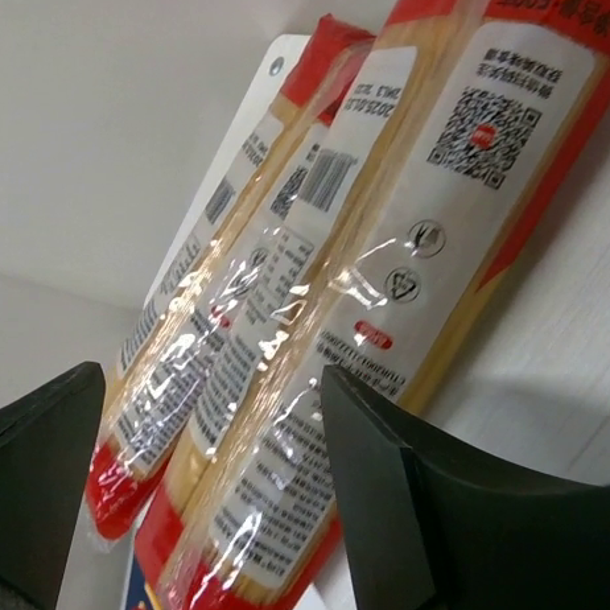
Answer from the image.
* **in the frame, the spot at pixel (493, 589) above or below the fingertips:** below
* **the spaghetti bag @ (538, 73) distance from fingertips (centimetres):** 12.1
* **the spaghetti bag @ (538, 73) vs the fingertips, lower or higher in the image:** higher
